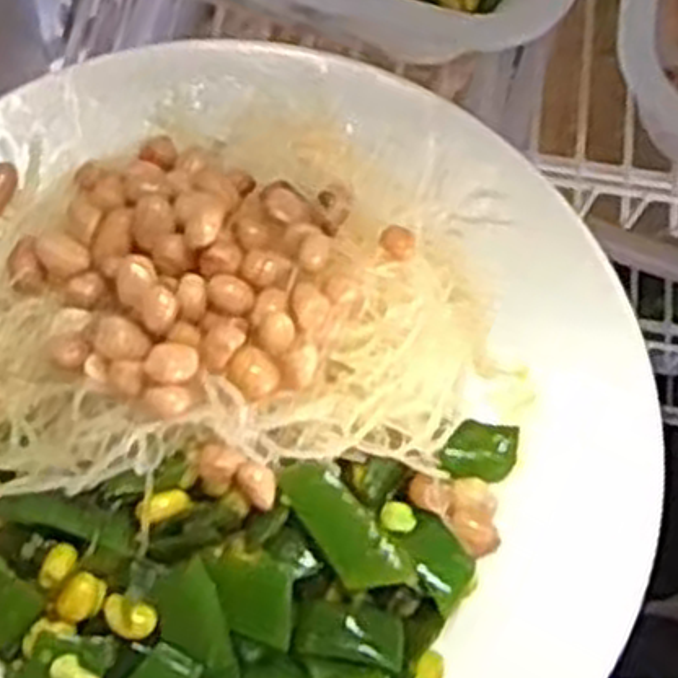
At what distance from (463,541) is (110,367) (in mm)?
112

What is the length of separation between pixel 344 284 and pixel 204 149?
0.252 feet

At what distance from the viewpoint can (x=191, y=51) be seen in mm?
379

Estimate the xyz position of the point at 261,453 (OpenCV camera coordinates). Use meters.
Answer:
(-0.021, 0.031, 0.328)

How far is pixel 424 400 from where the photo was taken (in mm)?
341

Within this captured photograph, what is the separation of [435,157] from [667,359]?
0.340 m

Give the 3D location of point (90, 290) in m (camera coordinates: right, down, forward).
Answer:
(-0.072, -0.014, 0.339)

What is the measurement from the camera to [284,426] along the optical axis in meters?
0.331

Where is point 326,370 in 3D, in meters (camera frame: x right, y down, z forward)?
(-0.004, 0.009, 0.340)

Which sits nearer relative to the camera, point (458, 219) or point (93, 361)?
point (93, 361)

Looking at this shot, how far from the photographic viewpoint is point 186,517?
32.5 cm

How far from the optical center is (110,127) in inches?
14.85

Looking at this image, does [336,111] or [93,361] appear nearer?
[93,361]

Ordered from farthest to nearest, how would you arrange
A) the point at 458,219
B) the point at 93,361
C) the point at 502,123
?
the point at 502,123 → the point at 458,219 → the point at 93,361

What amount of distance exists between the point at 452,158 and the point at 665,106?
14.6cm

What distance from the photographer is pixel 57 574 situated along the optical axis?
1.053ft

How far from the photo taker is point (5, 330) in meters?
0.343

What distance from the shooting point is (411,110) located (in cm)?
38.4

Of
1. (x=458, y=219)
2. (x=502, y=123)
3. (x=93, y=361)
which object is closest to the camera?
(x=93, y=361)

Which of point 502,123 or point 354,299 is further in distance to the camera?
point 502,123

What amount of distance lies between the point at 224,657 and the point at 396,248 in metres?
0.125

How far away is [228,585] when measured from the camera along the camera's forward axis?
323 mm
